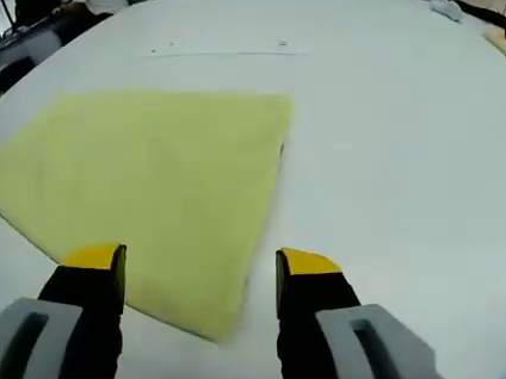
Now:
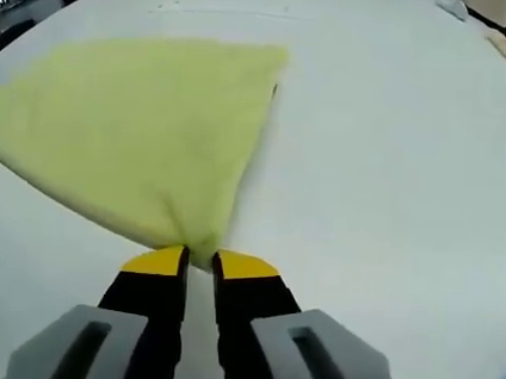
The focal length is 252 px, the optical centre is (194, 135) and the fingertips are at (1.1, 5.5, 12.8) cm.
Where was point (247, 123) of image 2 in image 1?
[257, 192]
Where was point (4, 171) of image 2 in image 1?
[18, 239]
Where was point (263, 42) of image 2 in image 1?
[265, 89]
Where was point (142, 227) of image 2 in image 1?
[158, 304]
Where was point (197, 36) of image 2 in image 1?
[196, 87]
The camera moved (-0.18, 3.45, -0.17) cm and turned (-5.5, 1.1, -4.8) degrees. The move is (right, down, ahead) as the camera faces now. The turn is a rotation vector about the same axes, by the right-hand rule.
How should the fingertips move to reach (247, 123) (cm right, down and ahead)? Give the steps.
Same point in image 1: (257, 192)
Lens distortion: small
Corrected for the turn = (257, 192) rotated by (5.5, -1.1, 4.8) degrees = (247, 172)
Parallax in y = 172 - 123 = 49 px
Pixels from centre = 172 - 135 = 37 px
Depth = (focal length * move down - pixels from centre * move ahead) / parallax = (252 * 3.45 - 37 * (-0.17)) / 49 = (869.4 - (-6.29)) / 49 = 875.69 / 49 = 17.9 cm
Right of the camera = (x - centre x) * depth / focal length = (247 - 194) * 17.9 / 252 = 3.8 cm
Down from the camera = (y - centre y) * depth / focal length = (123 - 135) * 17.9 / 252 = -0.9 cm
From the fingertips = (right, down, depth) - fingertips = (3.8, -0.9, 17.9) - (1.1, 5.5, 12.8) = (2.7, -6.4, 5.1) cm
Between the fingers? no
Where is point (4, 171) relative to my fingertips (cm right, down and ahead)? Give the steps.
Same point in image 1: (18, 239)
Lens distortion: too large to triangulate
Estimated depth ~ 18.9 cm
Right of the camera ~ -18.2 cm
Down from the camera ~ 3.4 cm
From the fingertips = (right, down, depth) - fingertips = (-18.2, 3.4, 18.9) - (1.1, 5.5, 12.8) = (-19.3, -2.1, 6.1) cm
Between the fingers? no
